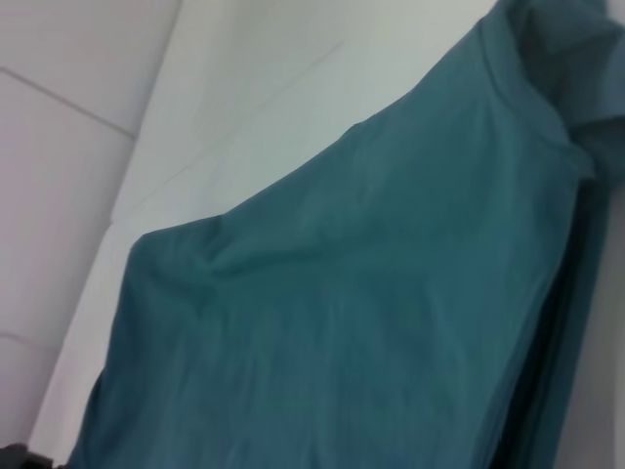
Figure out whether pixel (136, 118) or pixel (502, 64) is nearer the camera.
pixel (502, 64)
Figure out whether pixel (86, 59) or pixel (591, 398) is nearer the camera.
pixel (591, 398)
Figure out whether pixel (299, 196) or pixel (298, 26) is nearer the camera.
pixel (299, 196)
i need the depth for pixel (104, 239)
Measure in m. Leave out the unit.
0.957
